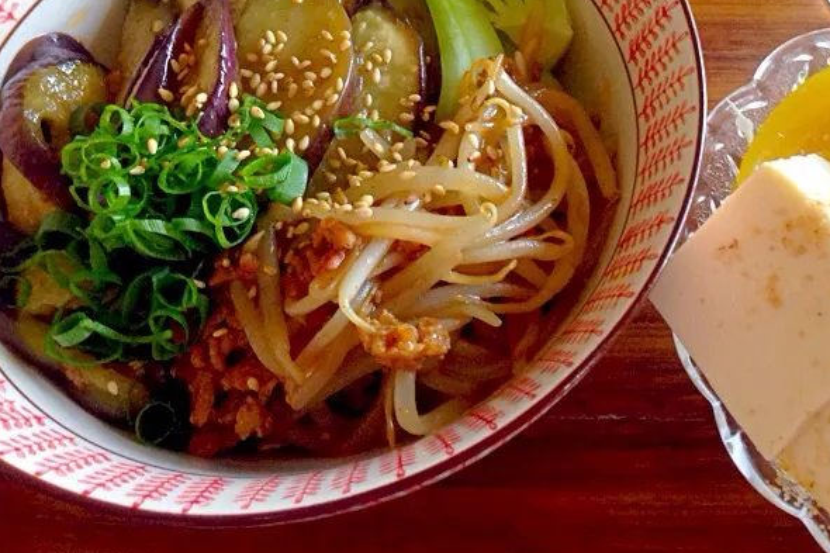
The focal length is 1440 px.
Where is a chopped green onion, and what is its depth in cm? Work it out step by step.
Location: (147, 227)
Edge pixels: (48, 351), (259, 103)
Apparent size = √((259 − 48)² + (351 − 103)²) = 326 px
Physical size ≈ 6.3 cm
Distance = focal length × physical size ÷ apparent size = 1440 × 6.3 ÷ 326 = 27.8 cm
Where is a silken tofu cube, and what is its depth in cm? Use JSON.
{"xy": [789, 293], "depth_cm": 26.8}
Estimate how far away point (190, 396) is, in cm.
28.3
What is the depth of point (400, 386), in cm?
27.7
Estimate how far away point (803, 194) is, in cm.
27.1
